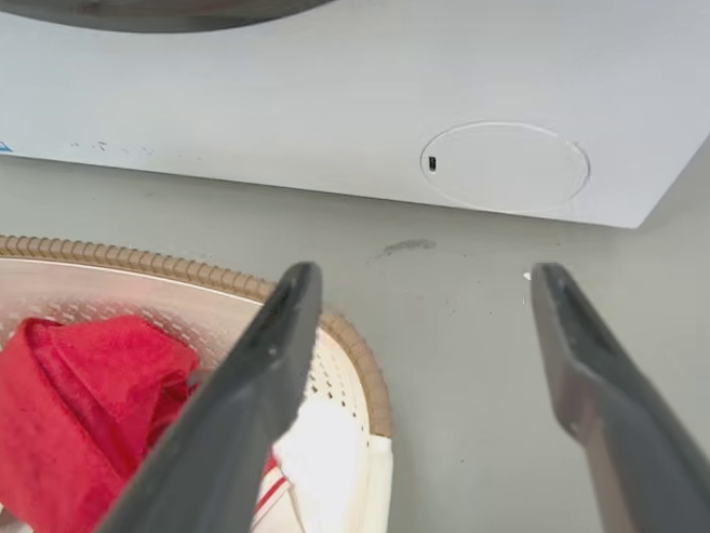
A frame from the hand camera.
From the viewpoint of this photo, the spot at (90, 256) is 29.5 cm away.
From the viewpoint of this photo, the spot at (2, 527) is 30.9 cm away.
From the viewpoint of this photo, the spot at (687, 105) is 26.3 cm away.
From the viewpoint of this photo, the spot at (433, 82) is 29.5 cm away.
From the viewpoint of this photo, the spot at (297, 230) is 46.1 cm away.
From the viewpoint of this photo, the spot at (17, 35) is 34.5 cm away.
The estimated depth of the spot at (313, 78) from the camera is 31.7 cm.
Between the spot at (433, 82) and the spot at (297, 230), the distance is 20.3 cm.
